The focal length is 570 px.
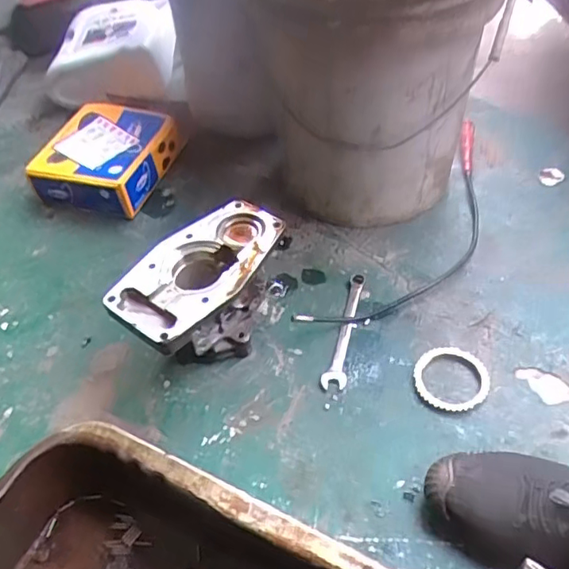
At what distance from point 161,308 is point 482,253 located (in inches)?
16.37

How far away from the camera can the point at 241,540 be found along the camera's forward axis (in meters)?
0.486

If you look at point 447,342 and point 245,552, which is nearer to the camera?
point 245,552

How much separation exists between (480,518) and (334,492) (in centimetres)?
13.7

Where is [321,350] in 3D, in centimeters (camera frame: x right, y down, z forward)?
(4.2, 7.5, 65.3)

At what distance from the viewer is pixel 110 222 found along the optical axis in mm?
820

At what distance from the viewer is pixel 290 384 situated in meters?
0.635

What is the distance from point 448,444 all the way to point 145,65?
70.5cm

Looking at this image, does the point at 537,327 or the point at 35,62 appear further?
the point at 35,62

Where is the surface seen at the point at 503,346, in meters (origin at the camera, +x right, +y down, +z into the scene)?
(0.250, 0.070, 0.653)

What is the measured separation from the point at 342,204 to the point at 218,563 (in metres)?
0.464

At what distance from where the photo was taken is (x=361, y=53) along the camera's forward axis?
1.776 feet

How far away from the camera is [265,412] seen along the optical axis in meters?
0.616

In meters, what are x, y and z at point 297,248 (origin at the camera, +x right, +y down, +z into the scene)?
(0.018, -0.049, 0.768)

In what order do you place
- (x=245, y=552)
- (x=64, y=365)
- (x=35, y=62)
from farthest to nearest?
(x=35, y=62), (x=64, y=365), (x=245, y=552)

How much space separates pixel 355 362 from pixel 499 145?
452 mm

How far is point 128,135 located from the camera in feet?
2.793

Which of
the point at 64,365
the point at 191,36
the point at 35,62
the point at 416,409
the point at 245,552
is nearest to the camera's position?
the point at 245,552

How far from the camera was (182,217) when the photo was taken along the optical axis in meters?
0.825

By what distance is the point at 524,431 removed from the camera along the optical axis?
58.2 cm

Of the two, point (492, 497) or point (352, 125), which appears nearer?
point (492, 497)

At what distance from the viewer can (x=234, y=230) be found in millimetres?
630

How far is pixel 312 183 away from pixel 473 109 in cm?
30.4
